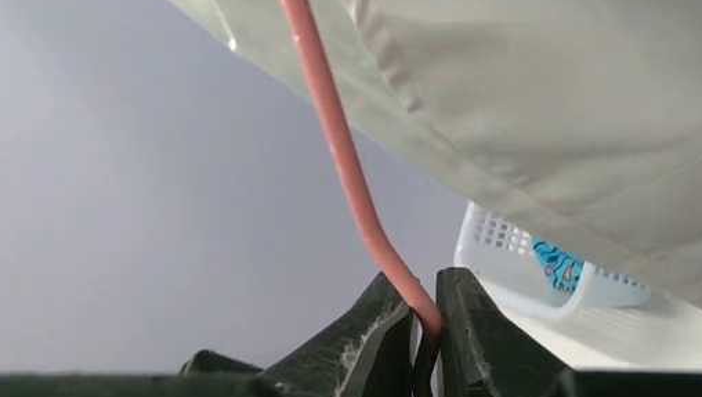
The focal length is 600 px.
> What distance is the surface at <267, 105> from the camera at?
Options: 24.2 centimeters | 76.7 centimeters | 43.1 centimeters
76.7 centimeters
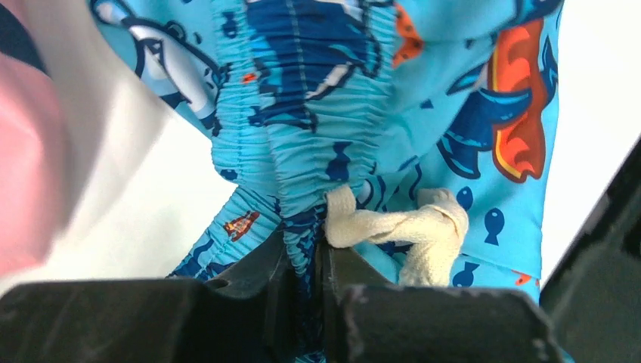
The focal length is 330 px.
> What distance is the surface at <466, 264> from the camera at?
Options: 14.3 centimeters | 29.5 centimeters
14.3 centimeters
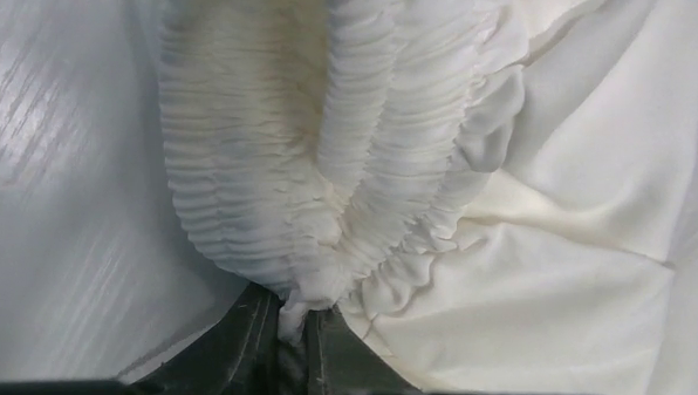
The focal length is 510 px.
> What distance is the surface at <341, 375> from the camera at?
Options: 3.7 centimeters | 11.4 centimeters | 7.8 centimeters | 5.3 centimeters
7.8 centimeters
